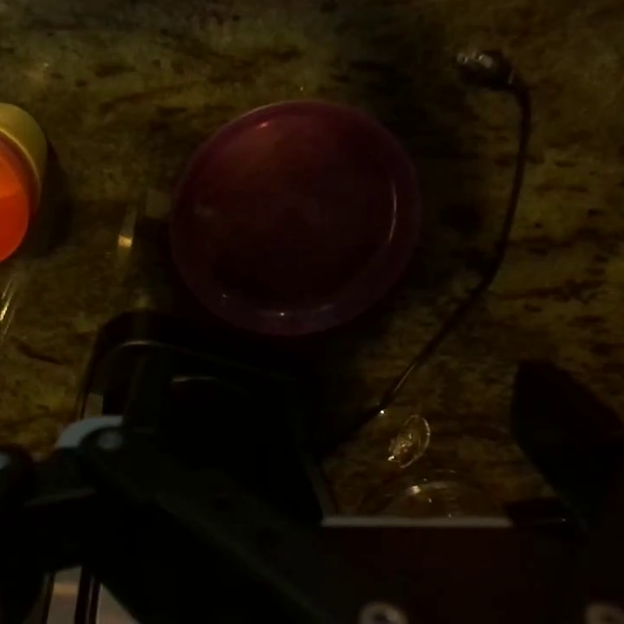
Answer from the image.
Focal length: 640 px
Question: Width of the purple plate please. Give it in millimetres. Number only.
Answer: 190

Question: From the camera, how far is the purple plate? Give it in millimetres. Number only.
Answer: 489

